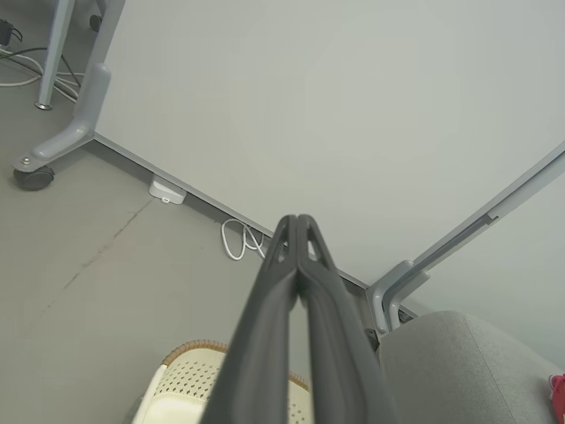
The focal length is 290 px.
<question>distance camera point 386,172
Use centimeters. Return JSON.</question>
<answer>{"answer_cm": 71.8}</answer>
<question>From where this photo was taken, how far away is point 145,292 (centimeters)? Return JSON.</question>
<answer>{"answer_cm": 61.3}</answer>
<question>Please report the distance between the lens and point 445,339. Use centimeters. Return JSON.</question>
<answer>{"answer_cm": 57.2}</answer>
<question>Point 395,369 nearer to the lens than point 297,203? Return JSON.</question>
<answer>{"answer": true}</answer>
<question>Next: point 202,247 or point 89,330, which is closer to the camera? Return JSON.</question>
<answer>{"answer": "point 89,330"}</answer>
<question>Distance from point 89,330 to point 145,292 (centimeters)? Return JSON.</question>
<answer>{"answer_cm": 11.8}</answer>
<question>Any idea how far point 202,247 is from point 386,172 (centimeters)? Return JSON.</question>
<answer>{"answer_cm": 51.9}</answer>
